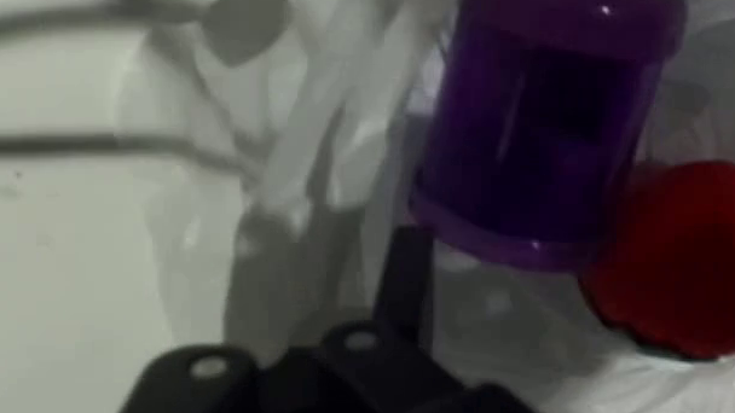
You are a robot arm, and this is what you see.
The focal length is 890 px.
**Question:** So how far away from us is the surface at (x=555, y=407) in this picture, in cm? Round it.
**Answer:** 24 centimeters.

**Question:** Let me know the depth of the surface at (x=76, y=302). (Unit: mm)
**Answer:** 221 millimeters.

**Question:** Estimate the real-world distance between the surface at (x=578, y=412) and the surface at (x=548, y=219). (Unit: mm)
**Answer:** 91 millimeters.

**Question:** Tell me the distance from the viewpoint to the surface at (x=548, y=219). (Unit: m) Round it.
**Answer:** 0.17 meters.

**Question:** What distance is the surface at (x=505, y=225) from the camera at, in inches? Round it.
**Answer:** 7 inches.

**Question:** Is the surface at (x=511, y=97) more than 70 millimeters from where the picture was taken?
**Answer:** Yes.

